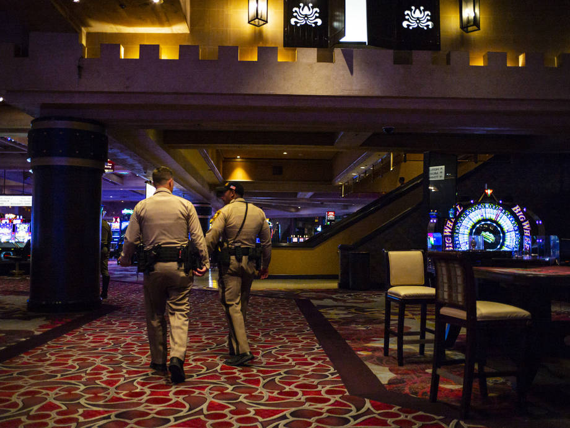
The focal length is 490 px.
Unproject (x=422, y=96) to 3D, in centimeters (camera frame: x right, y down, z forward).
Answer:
(188, -161, 672)

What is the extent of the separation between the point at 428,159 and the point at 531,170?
3.08 m

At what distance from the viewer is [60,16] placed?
6.01 metres

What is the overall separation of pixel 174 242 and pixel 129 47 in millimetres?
4384

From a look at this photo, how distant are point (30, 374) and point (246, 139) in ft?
24.9

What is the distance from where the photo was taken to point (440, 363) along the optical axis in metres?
3.23

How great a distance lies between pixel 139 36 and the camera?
6.97 meters

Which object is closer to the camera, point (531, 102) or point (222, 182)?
point (531, 102)

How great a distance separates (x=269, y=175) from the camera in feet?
59.3

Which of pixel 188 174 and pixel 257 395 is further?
pixel 188 174

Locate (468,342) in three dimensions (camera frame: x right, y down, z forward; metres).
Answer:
(1.12, 0.79, 3.00)

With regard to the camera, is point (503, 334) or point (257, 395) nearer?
point (257, 395)

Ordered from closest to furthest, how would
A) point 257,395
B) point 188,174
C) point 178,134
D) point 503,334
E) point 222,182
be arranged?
point 257,395 < point 503,334 < point 178,134 < point 188,174 < point 222,182

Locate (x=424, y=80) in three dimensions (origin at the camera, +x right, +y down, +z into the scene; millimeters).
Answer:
(1914, -1822, 6717)

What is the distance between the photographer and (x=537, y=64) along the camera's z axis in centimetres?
684

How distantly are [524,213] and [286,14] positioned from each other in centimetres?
488

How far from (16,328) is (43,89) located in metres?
3.08

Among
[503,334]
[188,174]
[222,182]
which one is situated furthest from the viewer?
[222,182]

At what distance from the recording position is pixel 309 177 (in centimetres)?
1831

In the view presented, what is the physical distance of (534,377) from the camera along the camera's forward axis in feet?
12.6

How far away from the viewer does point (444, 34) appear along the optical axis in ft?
24.1

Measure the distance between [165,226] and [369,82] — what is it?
404 centimetres

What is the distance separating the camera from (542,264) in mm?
4325
